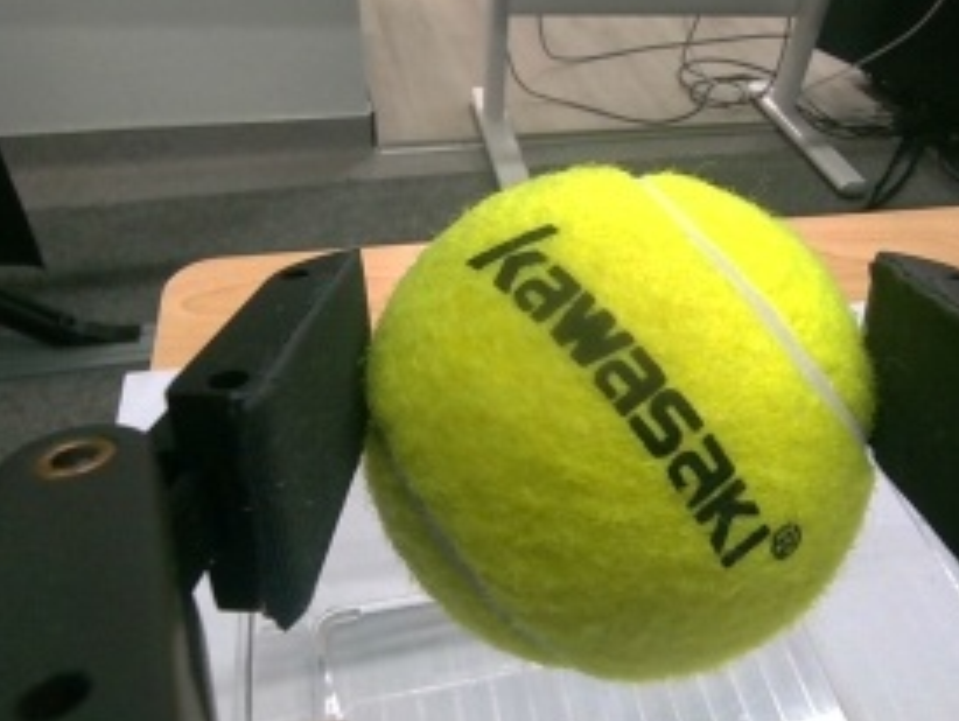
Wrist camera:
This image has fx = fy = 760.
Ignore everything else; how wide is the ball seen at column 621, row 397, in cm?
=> 6.4cm.
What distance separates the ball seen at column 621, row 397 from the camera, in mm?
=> 85mm.
